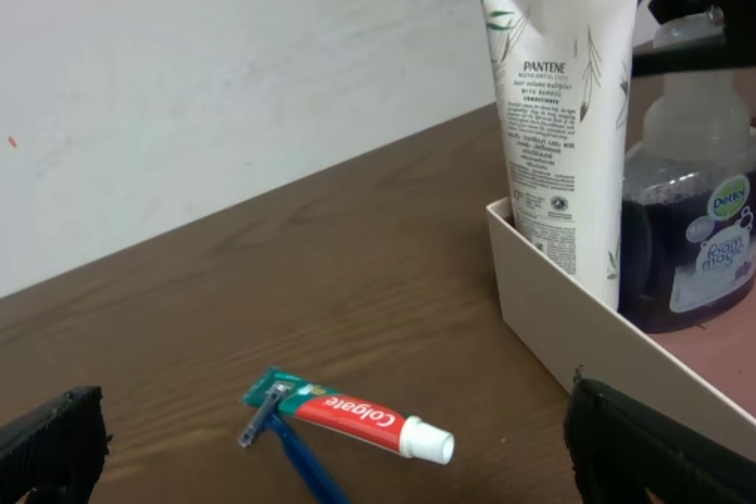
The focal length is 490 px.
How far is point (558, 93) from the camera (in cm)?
21.3
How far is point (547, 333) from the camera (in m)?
0.26
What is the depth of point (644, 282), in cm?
26.1
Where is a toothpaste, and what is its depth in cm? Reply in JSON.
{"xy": [313, 404], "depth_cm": 29.4}
